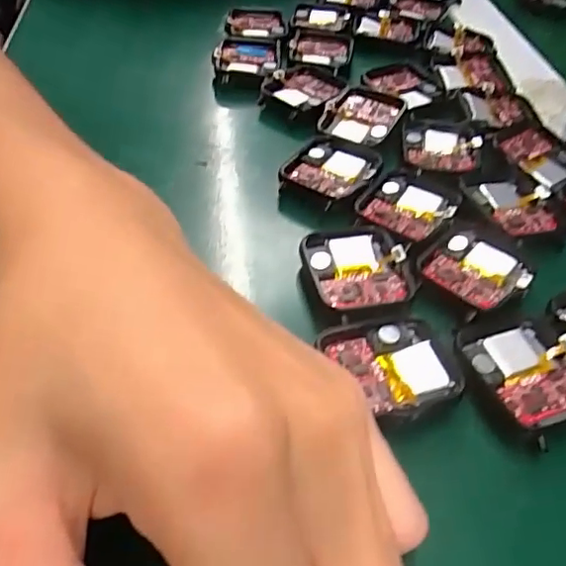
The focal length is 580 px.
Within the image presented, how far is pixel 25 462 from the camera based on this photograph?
11.7cm

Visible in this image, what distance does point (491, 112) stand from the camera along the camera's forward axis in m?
0.308

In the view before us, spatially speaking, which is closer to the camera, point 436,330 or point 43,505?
point 43,505

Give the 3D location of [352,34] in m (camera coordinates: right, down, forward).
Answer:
(0.044, -0.156, 0.365)

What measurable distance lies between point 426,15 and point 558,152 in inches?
6.47

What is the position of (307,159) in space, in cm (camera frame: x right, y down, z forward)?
(1.1, -5.7, 27.0)

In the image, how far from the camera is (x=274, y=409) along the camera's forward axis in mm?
100

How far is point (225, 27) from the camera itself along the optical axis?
0.376 meters

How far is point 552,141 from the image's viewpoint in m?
0.290

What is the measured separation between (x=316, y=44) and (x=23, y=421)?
30.3cm

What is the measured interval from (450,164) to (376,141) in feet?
0.121

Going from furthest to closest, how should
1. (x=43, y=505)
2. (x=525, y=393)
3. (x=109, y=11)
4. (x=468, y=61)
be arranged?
1. (x=109, y=11)
2. (x=468, y=61)
3. (x=525, y=393)
4. (x=43, y=505)

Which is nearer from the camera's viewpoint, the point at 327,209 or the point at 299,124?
the point at 327,209

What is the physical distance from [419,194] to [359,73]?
0.361 feet

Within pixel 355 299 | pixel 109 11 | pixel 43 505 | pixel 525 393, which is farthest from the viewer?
pixel 109 11

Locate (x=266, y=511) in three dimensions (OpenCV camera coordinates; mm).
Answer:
(-3, 36, 92)

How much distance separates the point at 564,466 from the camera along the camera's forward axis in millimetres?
189

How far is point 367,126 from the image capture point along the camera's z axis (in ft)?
0.962

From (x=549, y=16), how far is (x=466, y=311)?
1.184 ft

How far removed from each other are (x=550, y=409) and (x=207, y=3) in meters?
0.393

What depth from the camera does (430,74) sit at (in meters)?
0.329

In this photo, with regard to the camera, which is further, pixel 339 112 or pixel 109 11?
pixel 109 11

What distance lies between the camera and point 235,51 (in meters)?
0.340
